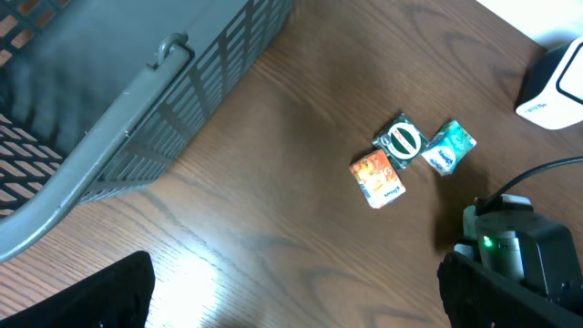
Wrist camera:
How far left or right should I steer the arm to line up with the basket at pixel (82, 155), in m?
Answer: left by 0.120
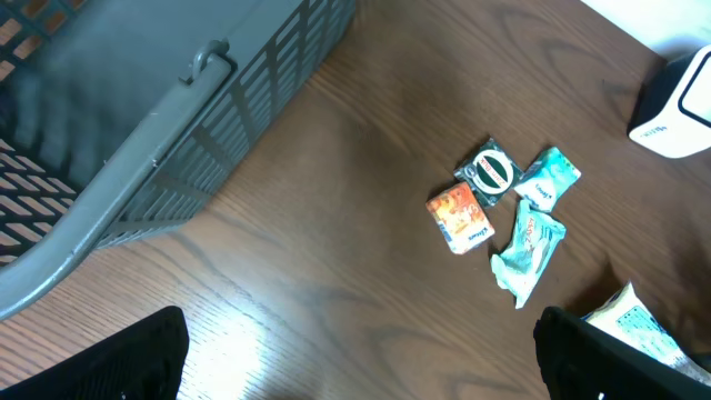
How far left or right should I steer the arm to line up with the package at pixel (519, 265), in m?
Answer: right by 0.198
